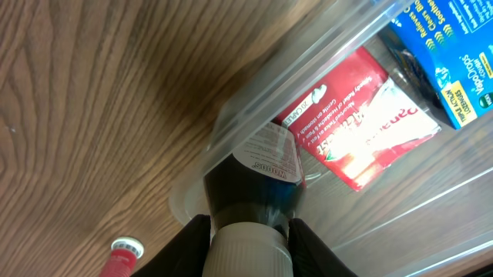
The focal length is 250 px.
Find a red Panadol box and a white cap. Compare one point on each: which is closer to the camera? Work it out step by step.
Red Panadol box: at (355, 120), depth ≈ 16.2 cm
White cap: at (249, 253), depth ≈ 7.1 cm
Depths: 7.1 < 16.2
Answer: white cap
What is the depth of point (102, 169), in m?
0.228
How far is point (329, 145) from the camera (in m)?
0.170
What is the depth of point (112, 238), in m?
0.275
